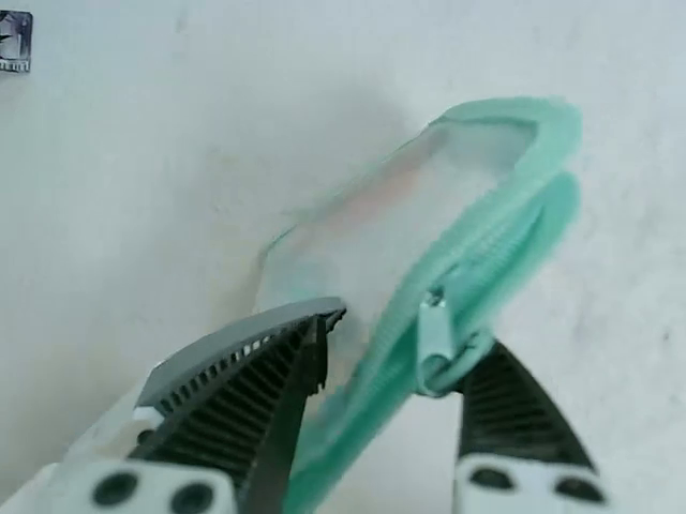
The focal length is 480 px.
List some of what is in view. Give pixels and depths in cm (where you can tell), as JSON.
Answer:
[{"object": "zip slider", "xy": [435, 321], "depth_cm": 11.0}, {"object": "zip band", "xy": [472, 257]}]

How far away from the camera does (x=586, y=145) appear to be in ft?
0.987

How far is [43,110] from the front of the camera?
1.236 ft

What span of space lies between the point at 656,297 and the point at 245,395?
0.270m

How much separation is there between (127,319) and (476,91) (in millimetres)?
286

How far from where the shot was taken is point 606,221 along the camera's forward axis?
29.2cm

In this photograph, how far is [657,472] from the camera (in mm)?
277

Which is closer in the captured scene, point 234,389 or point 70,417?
point 234,389

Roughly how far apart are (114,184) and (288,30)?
0.170m

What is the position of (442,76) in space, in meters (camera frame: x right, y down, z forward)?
(0.058, -0.121, 0.323)

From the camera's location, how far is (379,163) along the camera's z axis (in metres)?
0.319

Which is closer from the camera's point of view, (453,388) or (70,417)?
(453,388)

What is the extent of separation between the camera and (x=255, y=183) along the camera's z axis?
0.337 m

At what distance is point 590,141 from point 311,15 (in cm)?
20.8

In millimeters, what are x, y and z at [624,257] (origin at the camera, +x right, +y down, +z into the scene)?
(159, 0, 288)

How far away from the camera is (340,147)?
0.330 metres

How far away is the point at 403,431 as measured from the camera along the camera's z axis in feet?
0.982

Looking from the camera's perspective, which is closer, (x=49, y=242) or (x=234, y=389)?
(x=234, y=389)
